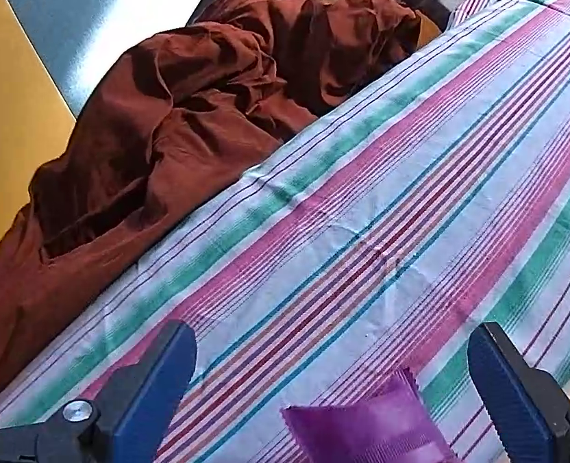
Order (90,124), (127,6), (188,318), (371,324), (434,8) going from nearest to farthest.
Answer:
1. (371,324)
2. (188,318)
3. (90,124)
4. (434,8)
5. (127,6)

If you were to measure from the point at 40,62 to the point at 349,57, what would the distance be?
19.14 inches

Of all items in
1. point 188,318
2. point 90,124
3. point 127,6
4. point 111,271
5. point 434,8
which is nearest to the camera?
point 188,318

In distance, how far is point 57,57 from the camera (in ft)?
1.86

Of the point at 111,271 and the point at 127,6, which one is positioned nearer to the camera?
the point at 111,271

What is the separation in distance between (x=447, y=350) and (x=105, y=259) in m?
0.20

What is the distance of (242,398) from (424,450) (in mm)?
86

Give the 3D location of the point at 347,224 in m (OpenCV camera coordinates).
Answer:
(0.033, -0.004, 0.223)

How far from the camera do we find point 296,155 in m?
0.27

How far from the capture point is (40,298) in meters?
0.23

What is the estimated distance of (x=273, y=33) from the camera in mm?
440

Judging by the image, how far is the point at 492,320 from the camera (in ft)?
0.57

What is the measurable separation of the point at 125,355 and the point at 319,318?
105 millimetres

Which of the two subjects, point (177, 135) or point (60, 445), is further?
point (177, 135)

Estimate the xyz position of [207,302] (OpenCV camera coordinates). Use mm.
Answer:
(-40, 37, 213)

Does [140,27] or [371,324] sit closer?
[371,324]

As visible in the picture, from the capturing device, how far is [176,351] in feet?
0.35

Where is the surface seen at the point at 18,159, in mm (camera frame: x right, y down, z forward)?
(-447, -112, 591)

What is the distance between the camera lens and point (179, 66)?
371 millimetres

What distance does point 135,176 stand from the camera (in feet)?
1.06

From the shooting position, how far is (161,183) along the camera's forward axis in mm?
281

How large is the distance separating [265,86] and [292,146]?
0.16 meters
